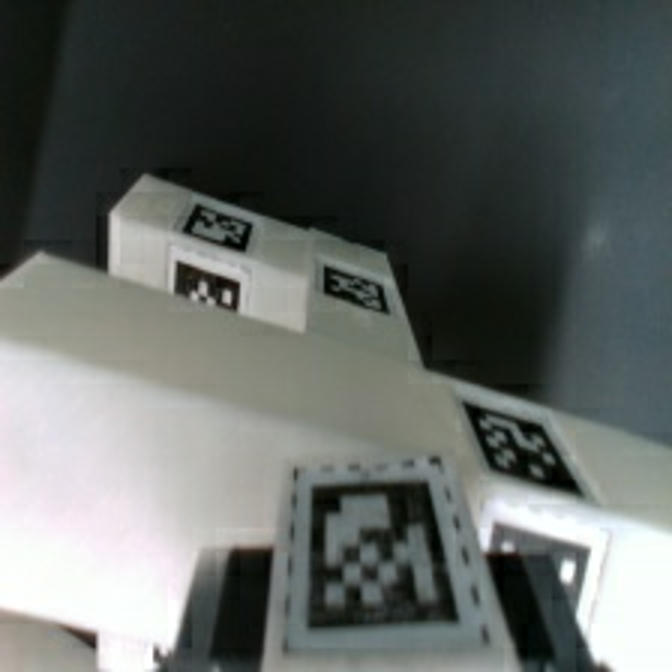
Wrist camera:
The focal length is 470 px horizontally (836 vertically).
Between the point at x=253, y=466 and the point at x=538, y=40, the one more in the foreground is the point at x=253, y=466.
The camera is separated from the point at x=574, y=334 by 18.9 cm.
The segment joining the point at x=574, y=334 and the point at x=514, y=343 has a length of 2.4 cm.
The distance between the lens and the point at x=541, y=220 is 18.0 cm.
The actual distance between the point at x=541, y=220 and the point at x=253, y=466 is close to 13.7 cm.
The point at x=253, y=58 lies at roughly 16.6 cm from the camera.
